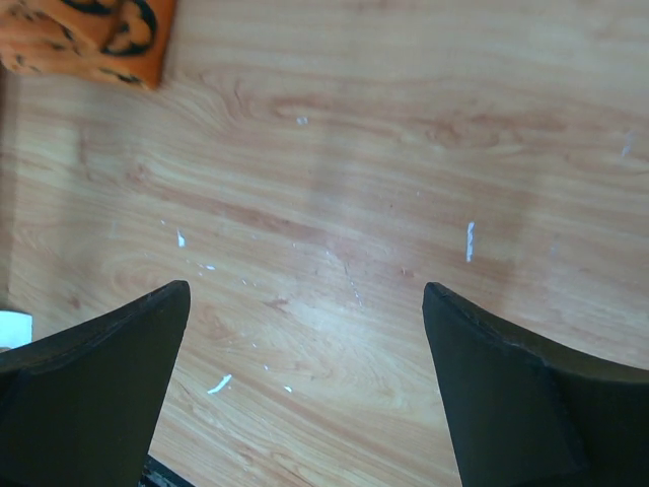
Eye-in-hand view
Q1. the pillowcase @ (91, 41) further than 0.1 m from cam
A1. yes

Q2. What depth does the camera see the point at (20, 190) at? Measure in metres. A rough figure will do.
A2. 0.47

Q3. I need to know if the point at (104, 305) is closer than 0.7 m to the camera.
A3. yes

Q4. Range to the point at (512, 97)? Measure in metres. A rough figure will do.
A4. 0.25

